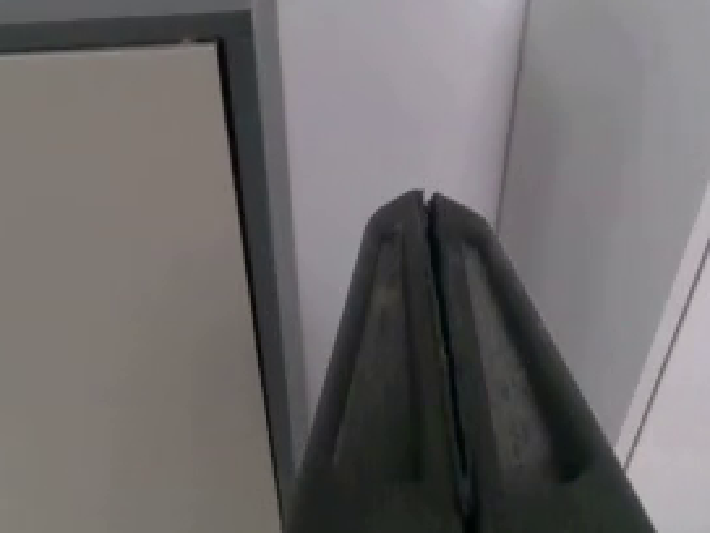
In this image, is pixel (66,335) over 0.3m away from the camera? Return a boolean.

true

Which is closer to the camera if you compare pixel (679,482) and pixel (9,233)? Use a full sentence.

From the camera's viewpoint, the closer of pixel (679,482) and pixel (9,233) is pixel (9,233).

Measure the straight-line distance from pixel (679,482) to pixel (184,77). Report lengths in m. Round it. Use a full sentence.

The direct distance between pixel (679,482) and pixel (184,77) works out to 0.38m.

Is pixel (126,476) more distant from the camera than 1.1m? Return a boolean.

false

depth from camera for pixel (184,77)
Report lengths in m. Round it. Use a full sentence.

In this image, the depth of pixel (184,77) is roughly 0.31m.

